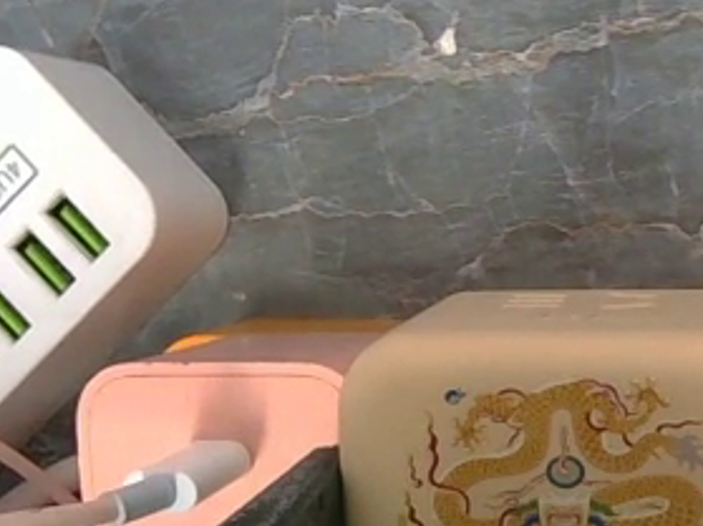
Operator: Which is farther from the spot the photo was taken from, point column 139, row 18 or point column 306, row 356?
Robot: point column 139, row 18
Operator: Which is farther from the spot the photo was taken from, point column 364, row 454 or point column 658, row 200?
Robot: point column 658, row 200
Operator: Which is farther from the spot the photo was taken from, point column 442, row 368 or point column 621, row 86?
Robot: point column 621, row 86
Operator: Give the depth of point column 21, row 456 relative to the camera. Give it in cm. Leave out the unit.
Robot: 22.5
